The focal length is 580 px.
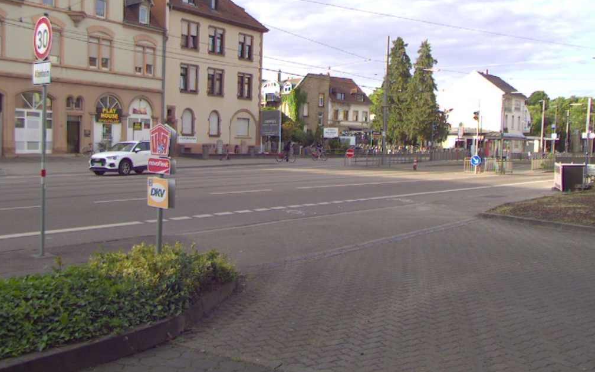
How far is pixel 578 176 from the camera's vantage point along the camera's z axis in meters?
24.3

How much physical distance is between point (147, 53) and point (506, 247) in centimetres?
3737

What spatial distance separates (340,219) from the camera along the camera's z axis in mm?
13184

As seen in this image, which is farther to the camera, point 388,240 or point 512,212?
point 512,212

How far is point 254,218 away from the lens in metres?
13.2

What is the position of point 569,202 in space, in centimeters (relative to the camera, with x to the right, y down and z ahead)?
(635, 36, 1451)

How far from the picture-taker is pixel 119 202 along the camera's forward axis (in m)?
14.4

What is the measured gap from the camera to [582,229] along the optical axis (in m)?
11.5

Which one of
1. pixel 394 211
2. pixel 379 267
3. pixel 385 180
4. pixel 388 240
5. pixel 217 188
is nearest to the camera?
pixel 379 267

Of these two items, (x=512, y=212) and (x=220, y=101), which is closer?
(x=512, y=212)

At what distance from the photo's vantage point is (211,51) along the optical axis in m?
48.0

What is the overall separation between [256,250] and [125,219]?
400 cm

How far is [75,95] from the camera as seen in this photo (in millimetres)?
37683

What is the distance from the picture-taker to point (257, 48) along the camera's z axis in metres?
52.9

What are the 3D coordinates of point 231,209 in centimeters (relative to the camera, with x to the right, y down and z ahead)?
(-167, 55, 1441)

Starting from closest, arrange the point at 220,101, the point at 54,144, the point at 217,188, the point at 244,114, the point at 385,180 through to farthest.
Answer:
the point at 217,188 → the point at 385,180 → the point at 54,144 → the point at 220,101 → the point at 244,114

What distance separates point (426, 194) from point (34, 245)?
1457cm

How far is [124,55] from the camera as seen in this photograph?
40.5 meters

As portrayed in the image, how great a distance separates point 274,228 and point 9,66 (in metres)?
28.6

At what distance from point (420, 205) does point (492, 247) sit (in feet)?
23.7

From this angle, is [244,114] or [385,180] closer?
[385,180]

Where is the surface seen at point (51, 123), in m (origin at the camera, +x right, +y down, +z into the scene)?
(-16.00, -3.92, 36.10)

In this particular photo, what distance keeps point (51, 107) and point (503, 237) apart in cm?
3242
